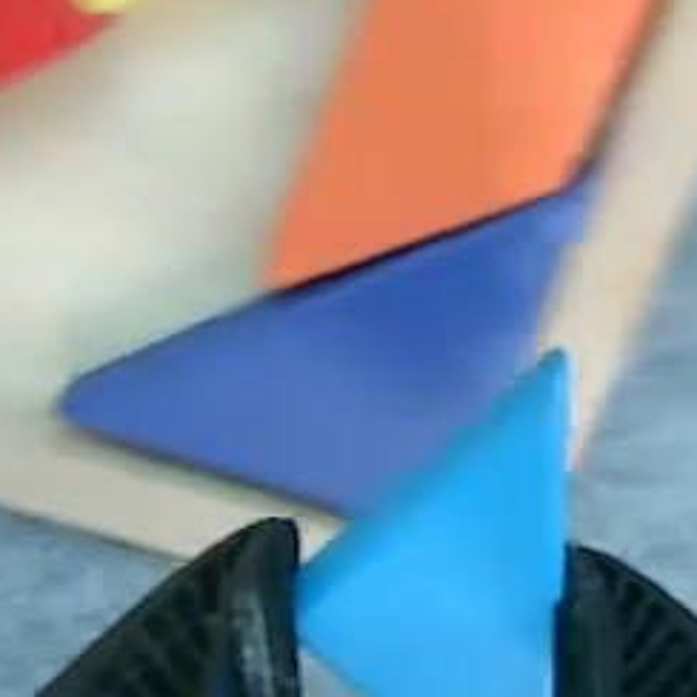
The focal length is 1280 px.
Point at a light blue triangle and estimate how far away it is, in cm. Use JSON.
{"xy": [452, 604], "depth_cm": 11.5}
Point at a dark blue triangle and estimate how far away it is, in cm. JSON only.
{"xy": [347, 378], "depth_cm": 14.4}
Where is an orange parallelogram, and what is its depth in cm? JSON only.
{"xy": [521, 7], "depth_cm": 12.4}
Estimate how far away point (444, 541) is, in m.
0.11
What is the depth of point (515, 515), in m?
0.11
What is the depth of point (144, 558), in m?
0.17
